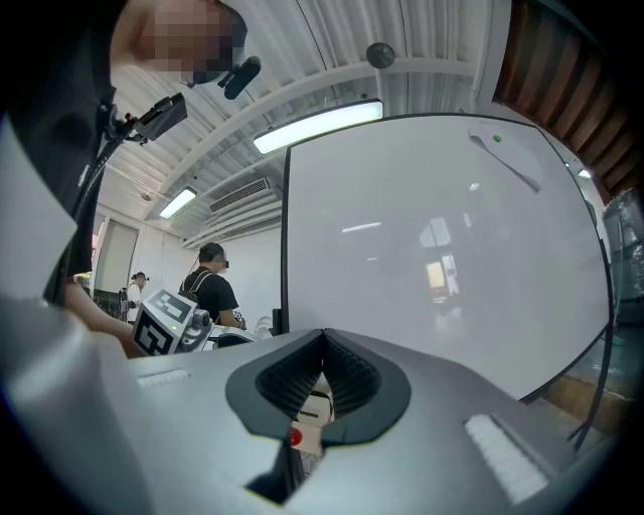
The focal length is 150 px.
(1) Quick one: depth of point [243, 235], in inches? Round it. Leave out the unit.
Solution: 113
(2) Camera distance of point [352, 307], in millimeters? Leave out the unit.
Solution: 304
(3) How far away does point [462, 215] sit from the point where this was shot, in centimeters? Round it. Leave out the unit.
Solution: 27
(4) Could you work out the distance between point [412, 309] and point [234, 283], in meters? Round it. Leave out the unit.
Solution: 3.12
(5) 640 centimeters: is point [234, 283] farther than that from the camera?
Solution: no
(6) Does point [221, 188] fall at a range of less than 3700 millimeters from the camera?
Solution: yes
